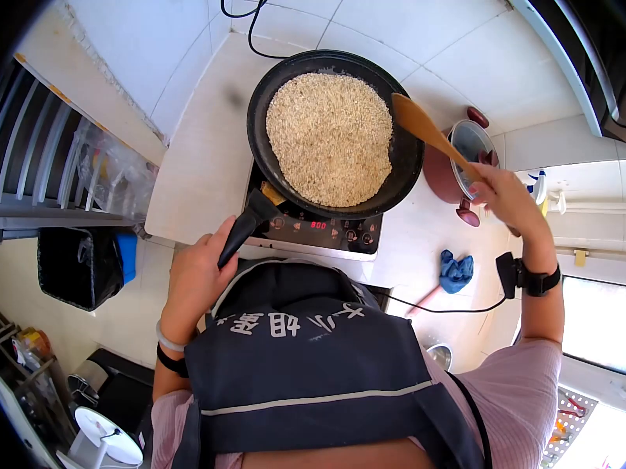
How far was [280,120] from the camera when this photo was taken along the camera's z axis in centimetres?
39.9

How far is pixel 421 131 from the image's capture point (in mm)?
368

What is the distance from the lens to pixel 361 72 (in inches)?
16.10

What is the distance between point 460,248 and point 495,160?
31.2cm

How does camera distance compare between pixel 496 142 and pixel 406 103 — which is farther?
pixel 496 142

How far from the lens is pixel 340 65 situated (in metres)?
0.394

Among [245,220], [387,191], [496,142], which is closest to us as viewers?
[245,220]

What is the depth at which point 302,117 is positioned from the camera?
0.419 m

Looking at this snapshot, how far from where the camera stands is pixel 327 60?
1.238ft

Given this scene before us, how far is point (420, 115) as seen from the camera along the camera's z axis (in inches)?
13.61

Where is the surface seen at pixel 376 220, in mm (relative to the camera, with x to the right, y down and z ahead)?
(135, -30, 501)

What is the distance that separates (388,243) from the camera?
59.6cm

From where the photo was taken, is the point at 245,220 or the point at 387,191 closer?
the point at 245,220

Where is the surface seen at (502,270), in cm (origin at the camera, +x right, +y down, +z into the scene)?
(26.7, 5.0, 26.1)

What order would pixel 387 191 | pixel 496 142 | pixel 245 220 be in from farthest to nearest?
pixel 496 142 > pixel 387 191 > pixel 245 220

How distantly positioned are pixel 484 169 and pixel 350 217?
0.225m

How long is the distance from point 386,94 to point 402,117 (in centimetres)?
7.6

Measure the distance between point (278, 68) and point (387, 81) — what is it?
0.717 ft

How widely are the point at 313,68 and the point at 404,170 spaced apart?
0.888ft

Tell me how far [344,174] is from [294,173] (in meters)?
0.089

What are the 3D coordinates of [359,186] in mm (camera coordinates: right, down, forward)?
(85, -88, 432)

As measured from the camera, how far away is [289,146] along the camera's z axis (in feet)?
1.385
